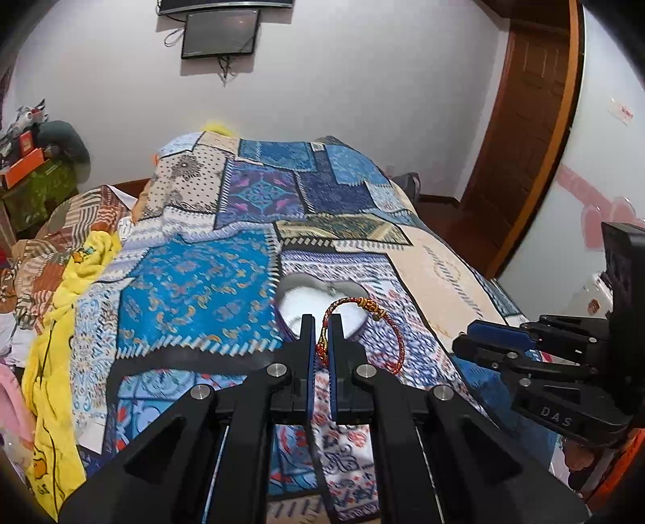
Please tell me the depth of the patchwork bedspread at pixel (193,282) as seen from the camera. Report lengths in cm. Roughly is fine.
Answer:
About 27 cm.
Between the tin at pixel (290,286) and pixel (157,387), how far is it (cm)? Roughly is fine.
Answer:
About 18 cm.
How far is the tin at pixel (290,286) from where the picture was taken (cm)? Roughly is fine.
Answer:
About 27 cm.
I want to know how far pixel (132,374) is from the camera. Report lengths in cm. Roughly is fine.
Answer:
About 17 cm.
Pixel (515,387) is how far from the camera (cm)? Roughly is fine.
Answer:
About 9 cm.
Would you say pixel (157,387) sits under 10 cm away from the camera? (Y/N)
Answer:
N.
